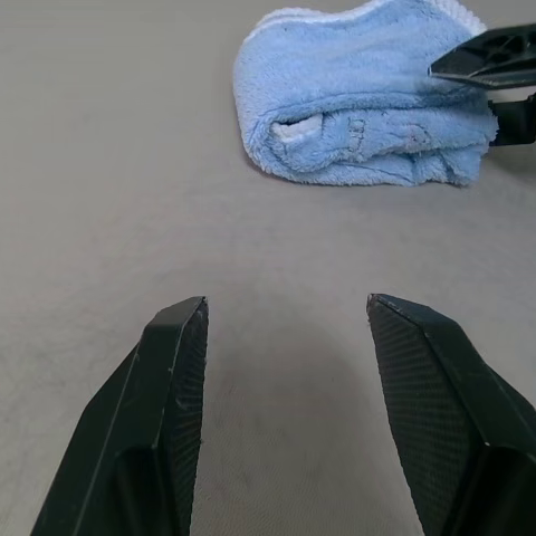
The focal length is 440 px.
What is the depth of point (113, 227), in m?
0.189
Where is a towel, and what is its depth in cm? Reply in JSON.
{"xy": [340, 101], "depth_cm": 19.3}
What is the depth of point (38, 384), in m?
0.142
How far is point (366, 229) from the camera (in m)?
0.200
